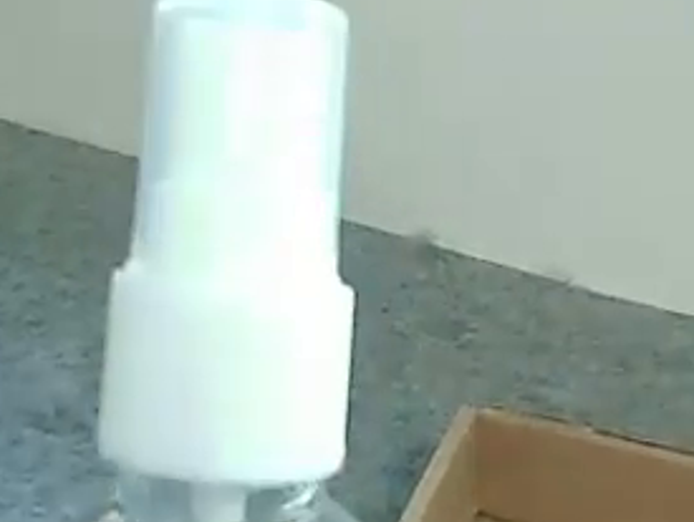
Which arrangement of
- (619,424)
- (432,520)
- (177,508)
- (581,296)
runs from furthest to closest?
1. (581,296)
2. (619,424)
3. (432,520)
4. (177,508)

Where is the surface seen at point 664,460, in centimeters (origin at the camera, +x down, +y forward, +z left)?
(5.8, 33.7, -9.2)

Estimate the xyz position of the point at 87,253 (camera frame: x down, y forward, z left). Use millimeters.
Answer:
(-4, 512, 118)

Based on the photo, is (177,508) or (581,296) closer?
(177,508)

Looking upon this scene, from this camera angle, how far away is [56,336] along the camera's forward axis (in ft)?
1.48

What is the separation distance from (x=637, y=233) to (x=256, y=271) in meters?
0.41

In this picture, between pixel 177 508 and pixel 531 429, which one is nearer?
pixel 177 508

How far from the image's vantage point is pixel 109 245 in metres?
0.52

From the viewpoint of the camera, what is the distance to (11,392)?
0.42m

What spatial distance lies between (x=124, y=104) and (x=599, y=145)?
25.4 centimetres

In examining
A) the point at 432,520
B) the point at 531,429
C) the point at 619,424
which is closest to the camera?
the point at 432,520

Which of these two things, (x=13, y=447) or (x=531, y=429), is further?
(x=13, y=447)

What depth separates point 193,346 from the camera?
93 millimetres

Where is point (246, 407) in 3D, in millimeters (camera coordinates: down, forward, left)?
(12, 93, 8)

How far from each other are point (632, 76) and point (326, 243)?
0.39 m

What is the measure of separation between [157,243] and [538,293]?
0.42m

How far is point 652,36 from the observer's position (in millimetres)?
454

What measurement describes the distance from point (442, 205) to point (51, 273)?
0.18m

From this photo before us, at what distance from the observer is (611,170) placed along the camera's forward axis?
48.1cm

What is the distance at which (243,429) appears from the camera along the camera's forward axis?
9.4 centimetres

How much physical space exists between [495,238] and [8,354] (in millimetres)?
221

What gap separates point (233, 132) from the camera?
0.09 m

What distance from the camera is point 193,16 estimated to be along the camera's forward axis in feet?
0.30
